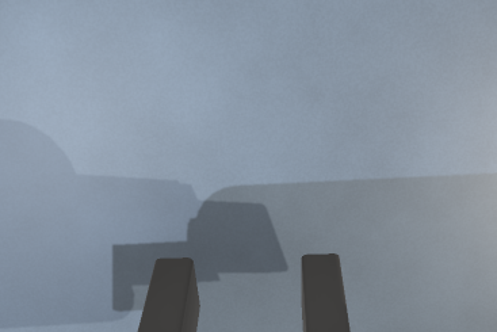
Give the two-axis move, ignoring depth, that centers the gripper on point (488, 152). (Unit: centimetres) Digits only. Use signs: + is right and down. 7.3, -2.6
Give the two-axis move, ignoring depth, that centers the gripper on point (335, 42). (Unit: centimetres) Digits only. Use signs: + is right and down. 2.5, -5.9
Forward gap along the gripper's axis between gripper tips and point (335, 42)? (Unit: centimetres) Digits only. 3.4
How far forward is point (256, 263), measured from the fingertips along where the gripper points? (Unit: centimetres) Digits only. 1.3
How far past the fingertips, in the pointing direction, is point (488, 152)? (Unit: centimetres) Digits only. 2.5
